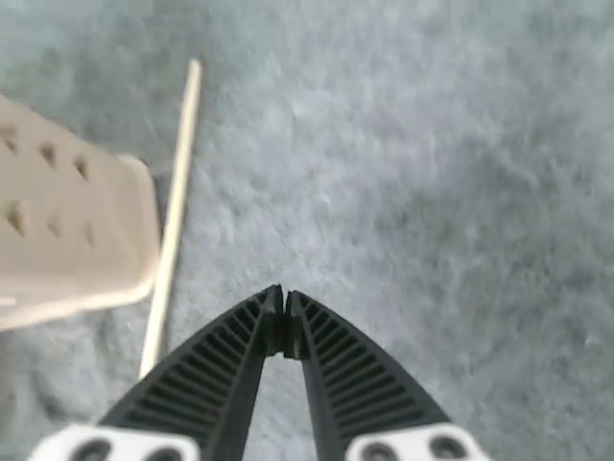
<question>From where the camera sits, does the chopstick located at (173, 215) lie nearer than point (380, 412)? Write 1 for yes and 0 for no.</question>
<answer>0</answer>
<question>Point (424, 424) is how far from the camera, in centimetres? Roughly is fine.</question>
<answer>8 centimetres.</answer>
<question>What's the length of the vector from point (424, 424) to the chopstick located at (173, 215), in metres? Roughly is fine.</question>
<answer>0.16 metres.</answer>
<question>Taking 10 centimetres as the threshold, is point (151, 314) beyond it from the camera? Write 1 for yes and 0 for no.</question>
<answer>1</answer>
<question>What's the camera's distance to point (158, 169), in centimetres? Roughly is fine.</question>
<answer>22 centimetres.</answer>
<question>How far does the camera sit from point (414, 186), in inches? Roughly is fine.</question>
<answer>7 inches.</answer>
